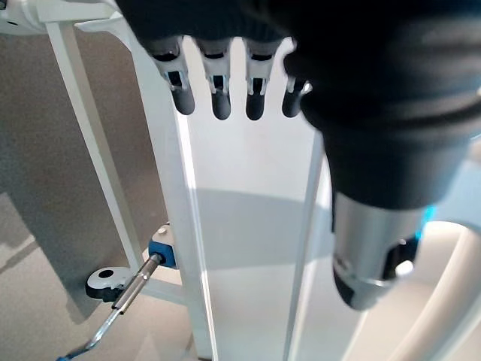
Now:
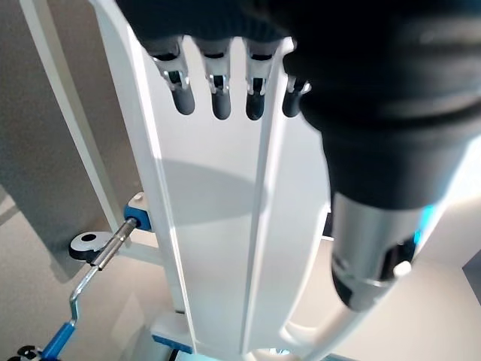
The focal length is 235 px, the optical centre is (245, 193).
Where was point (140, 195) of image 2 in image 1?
[164, 228]
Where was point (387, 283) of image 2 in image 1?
on the gripper
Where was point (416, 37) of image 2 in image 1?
on the gripper
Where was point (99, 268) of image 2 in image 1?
[121, 312]
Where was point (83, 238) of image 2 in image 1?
[100, 275]
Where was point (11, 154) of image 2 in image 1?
[34, 189]
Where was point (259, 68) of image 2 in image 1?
on the gripper
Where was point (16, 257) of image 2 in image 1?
[32, 297]
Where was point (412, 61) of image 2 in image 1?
on the gripper
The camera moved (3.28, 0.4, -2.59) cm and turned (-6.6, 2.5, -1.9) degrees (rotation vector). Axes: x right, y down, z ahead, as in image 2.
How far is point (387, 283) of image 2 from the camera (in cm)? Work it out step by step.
In image 1: it moves with the camera, so can't triangulate
Estimated depth ≈ 8.4 cm
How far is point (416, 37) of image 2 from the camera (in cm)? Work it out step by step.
In image 1: it moves with the camera, so can't triangulate
Estimated depth ≈ 4.2 cm
